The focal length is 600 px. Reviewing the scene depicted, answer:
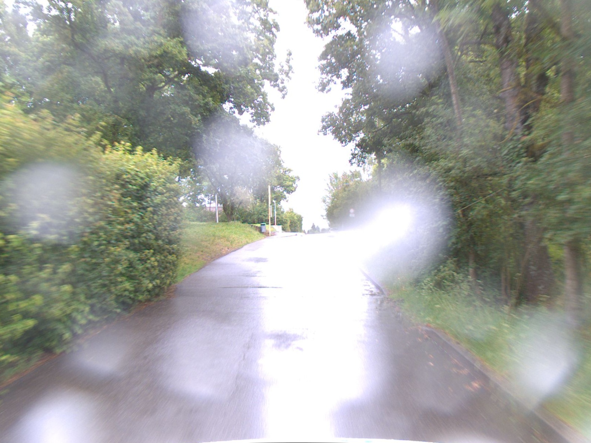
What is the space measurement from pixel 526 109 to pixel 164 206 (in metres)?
6.56

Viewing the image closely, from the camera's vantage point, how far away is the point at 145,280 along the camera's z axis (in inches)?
374

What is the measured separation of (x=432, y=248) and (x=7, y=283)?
25.0 ft

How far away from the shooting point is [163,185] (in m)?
11.1

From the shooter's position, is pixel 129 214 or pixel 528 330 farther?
pixel 129 214

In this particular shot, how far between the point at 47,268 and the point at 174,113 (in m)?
11.1

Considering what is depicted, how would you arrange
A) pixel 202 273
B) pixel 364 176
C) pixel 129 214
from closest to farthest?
1. pixel 129 214
2. pixel 202 273
3. pixel 364 176

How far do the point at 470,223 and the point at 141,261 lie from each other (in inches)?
216

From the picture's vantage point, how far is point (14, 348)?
5291 mm

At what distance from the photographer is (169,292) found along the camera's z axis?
1217cm

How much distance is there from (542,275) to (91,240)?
674 cm

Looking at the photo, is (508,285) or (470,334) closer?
(470,334)

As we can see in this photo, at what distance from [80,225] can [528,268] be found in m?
6.73

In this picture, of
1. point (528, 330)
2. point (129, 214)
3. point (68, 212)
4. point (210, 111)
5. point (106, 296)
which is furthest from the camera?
point (210, 111)

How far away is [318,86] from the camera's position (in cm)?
1809

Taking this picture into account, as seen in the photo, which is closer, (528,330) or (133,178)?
(528,330)

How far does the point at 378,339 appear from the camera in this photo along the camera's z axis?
24.8ft

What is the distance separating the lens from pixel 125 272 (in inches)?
356

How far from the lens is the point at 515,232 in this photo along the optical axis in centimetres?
999

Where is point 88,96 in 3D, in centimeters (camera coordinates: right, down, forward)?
(-542, -311, 1557)

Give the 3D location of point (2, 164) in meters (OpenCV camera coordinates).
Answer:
(-2.62, -0.49, 5.32)

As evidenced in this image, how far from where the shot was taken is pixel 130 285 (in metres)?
7.90

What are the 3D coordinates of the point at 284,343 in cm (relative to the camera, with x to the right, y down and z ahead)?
(-13, 143, 731)
